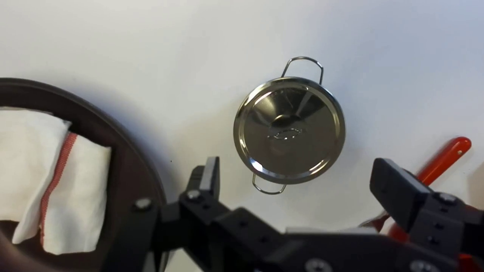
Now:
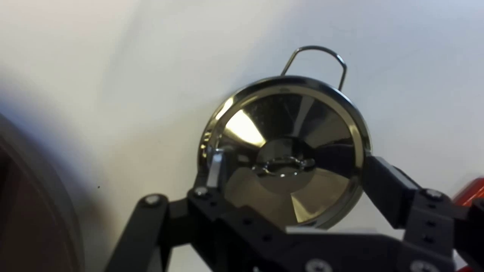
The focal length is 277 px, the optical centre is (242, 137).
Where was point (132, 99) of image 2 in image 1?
[189, 100]
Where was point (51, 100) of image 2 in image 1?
[139, 105]
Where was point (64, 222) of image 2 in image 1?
[156, 180]
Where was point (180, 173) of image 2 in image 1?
[224, 148]
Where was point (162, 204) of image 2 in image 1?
on the gripper
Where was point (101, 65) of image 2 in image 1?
[168, 79]
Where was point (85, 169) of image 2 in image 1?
[162, 149]
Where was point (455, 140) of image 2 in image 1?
[429, 110]
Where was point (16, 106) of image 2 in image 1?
[118, 111]
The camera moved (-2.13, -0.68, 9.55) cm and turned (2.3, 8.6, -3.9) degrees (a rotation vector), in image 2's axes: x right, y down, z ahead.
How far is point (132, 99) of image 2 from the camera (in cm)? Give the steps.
In image 1: (189, 100)
Lens distortion: small
Corrected for the turn = (189, 100) rotated by (-2.3, -8.6, 3.9) degrees = (147, 105)
Disparity in x = 147 - 132 = 15 px
Pixels from centre = 147 - 242 = -95 px
Depth = (focal length · move right - pixels from centre · move ahead) / disparity = (277 · (-2.13) - (-95) · 9.55) / 15 = (-590.01 - (-907.25)) / 15 = 317.24 / 15 = 21.1 cm
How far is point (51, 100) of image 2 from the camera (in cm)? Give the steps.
In image 1: (139, 105)
Lens distortion: small
Corrected for the turn = (139, 105) rotated by (-2.3, -8.6, 3.9) degrees = (91, 106)
Disparity in x = 91 - 51 = 40 px
Pixels from centre = 91 - 242 = -151 px
Depth = (focal length · move right - pixels from centre · move ahead) / disparity = (277 · (-2.13) - (-151) · 9.55) / 40 = (-590.01 - (-1442.05)) / 40 = 852.04 / 40 = 21.3 cm
